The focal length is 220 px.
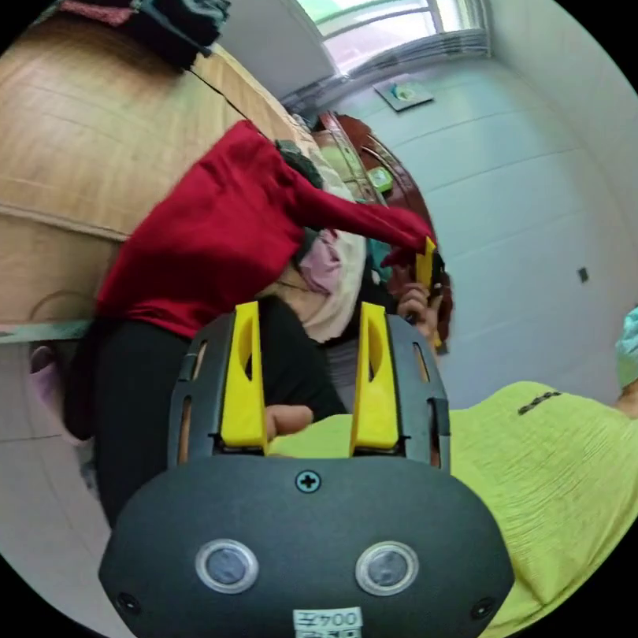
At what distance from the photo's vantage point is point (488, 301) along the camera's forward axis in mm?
1903

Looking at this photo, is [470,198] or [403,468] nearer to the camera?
[403,468]

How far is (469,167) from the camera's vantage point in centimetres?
180.6

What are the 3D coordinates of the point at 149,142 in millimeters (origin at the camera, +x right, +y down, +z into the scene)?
(-383, -400, 305)

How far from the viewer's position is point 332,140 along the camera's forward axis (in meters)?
2.135

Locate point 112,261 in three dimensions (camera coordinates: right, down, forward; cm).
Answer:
(-31.9, -8.5, 24.1)

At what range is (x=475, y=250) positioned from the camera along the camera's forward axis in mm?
1918

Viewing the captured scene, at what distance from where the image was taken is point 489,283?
1883 mm

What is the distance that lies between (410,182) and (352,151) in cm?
76.5

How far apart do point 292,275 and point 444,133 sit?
2864mm

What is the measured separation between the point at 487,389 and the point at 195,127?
300.9 cm

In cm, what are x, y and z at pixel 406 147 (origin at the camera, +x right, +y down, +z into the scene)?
(110.6, -207.1, 209.3)

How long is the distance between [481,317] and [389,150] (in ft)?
7.145

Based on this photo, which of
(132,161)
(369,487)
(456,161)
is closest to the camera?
(369,487)

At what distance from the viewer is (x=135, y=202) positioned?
0.906 feet

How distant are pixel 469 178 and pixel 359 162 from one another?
1270 millimetres

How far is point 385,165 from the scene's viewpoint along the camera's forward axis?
2.105 metres

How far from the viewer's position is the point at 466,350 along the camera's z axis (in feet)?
6.681

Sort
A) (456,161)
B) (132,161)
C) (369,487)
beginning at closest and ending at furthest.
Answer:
(369,487), (132,161), (456,161)

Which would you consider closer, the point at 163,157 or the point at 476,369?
the point at 163,157

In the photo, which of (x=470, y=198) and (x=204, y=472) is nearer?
(x=204, y=472)

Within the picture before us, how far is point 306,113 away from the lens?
2426 mm

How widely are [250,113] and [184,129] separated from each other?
784 mm
